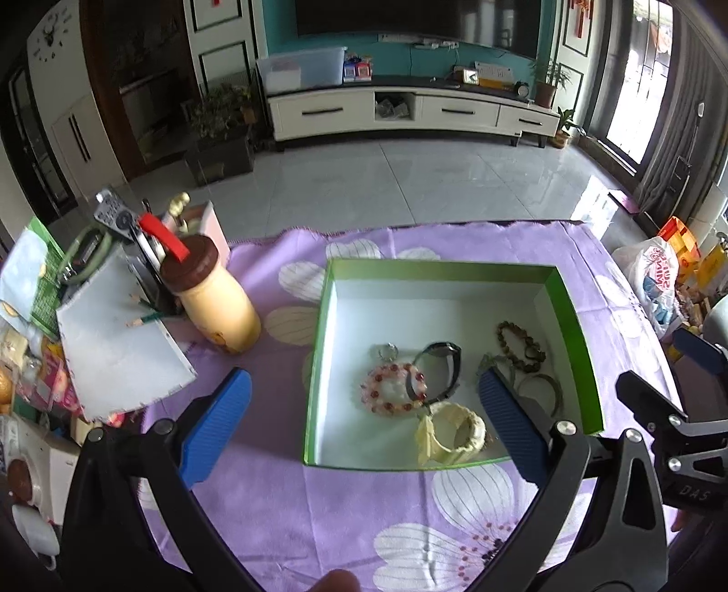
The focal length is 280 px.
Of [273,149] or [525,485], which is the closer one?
[525,485]

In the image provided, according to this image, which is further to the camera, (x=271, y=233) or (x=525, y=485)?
(x=271, y=233)

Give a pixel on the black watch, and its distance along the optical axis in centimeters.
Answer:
(442,368), 29.0 centimeters

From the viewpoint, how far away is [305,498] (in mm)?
209

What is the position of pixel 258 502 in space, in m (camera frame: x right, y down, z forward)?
(-0.104, 0.212, 0.203)

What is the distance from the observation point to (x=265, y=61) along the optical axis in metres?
1.041

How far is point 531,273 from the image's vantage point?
0.294 metres

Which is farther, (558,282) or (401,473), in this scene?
(558,282)

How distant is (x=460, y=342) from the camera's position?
0.308 metres

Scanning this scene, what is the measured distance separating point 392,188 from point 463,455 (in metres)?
1.223

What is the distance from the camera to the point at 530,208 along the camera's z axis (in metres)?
1.197

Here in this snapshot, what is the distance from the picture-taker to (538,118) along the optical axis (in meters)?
1.451

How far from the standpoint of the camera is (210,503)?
19.3 centimetres

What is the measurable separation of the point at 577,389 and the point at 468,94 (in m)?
1.746

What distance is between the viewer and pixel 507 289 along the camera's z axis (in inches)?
12.62

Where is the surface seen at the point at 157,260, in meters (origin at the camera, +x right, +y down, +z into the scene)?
(-0.242, -0.033, 0.262)

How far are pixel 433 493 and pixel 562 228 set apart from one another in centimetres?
50.6

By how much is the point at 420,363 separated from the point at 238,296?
0.207 meters
